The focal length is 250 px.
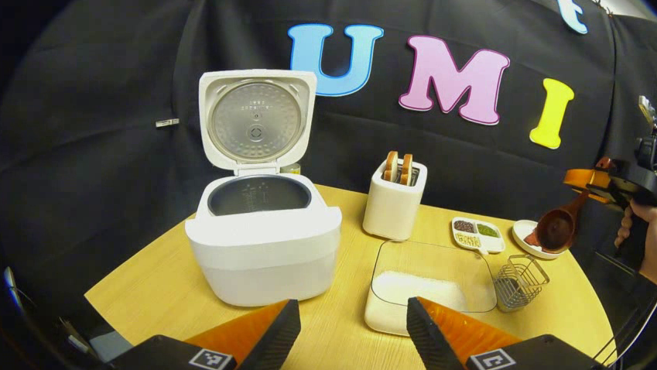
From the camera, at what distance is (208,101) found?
0.43m

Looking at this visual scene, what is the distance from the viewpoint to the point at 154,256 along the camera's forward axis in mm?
452

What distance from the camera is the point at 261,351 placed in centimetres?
8.3

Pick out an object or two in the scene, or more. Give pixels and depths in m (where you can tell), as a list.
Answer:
- rice dish (430, 286): 0.420 m
- rice cooker (262, 232): 0.298 m
- wire chopstick holder (519, 281)

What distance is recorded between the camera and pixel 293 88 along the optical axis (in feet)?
1.53

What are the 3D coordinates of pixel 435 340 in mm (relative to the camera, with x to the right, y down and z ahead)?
(47, 82, 85)

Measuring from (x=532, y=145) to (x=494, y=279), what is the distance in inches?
21.92

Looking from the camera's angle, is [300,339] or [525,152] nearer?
[300,339]

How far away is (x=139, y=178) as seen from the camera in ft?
2.53

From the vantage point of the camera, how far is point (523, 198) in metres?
0.70

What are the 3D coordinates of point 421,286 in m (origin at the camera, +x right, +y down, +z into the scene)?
(0.177, 0.225, 0.419)

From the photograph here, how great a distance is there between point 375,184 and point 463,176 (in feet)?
1.32

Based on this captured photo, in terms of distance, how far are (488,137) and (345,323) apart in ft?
2.43

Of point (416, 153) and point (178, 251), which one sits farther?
point (416, 153)

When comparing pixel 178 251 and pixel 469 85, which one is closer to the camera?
pixel 178 251

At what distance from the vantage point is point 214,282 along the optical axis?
1.022 ft

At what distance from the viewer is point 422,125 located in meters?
0.73

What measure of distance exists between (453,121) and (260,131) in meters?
0.58
